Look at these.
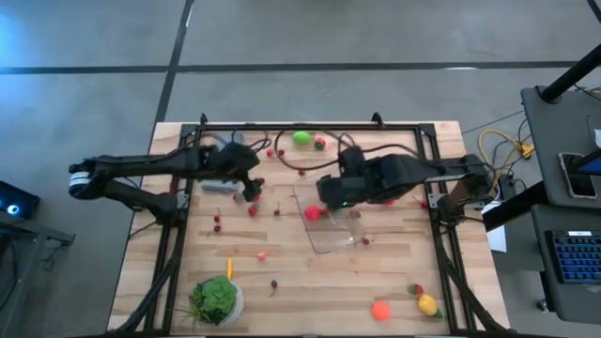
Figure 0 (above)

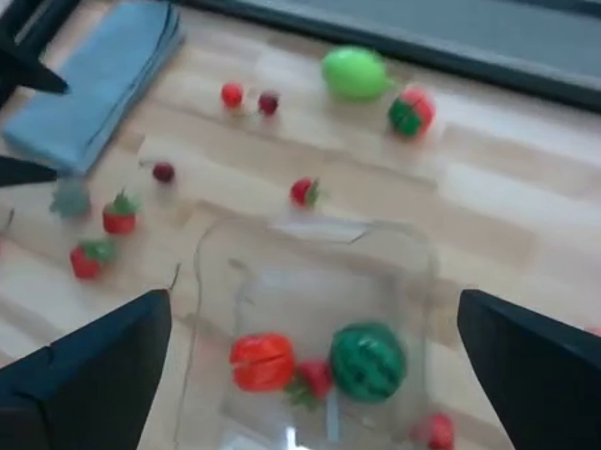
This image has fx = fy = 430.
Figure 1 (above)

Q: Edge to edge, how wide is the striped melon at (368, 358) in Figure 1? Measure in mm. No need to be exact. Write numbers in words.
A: fifty-seven millimetres
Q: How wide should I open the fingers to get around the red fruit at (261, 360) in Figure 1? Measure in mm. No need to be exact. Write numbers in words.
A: fifty millimetres
